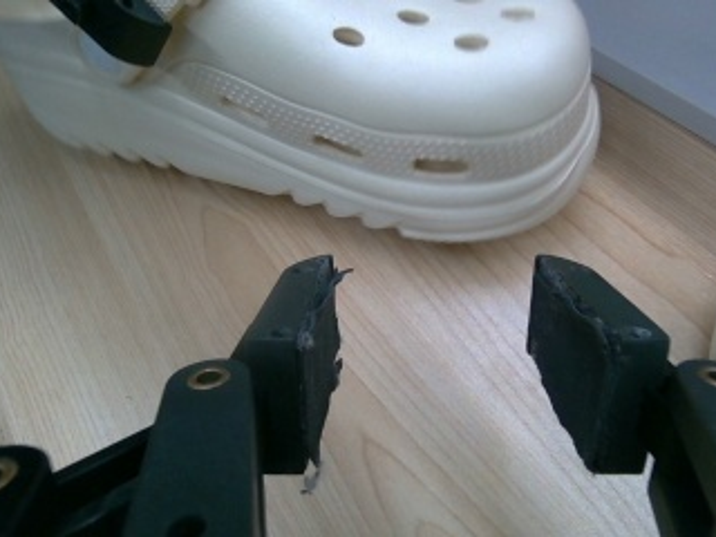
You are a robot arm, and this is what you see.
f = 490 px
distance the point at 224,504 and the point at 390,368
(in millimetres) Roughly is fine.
~128 mm

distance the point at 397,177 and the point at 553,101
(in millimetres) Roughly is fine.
~57 mm

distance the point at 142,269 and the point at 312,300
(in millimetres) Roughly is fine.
~162 mm

